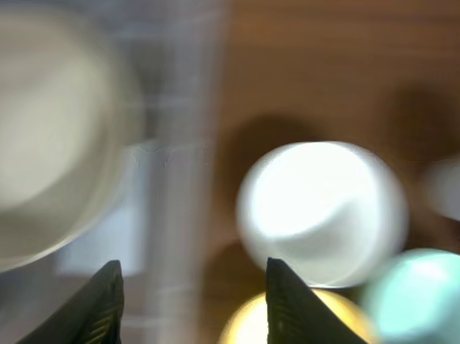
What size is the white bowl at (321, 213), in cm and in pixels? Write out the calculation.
Real size ≈ 16.4 cm
Opposite edges: (237, 214), (406, 214)
Size in the image = 406 - 237 = 169 px
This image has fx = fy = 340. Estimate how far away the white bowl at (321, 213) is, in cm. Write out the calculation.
Depth = focal length × real size / size in the image = 340 × 16.4 / 169 = 33.0 cm
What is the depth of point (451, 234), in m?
0.32
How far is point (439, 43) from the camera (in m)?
0.35
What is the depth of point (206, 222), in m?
0.33
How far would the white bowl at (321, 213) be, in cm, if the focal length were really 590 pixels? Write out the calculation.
Depth = focal length × real size / size in the image = 590 × 16.4 / 169 = 57.3 cm
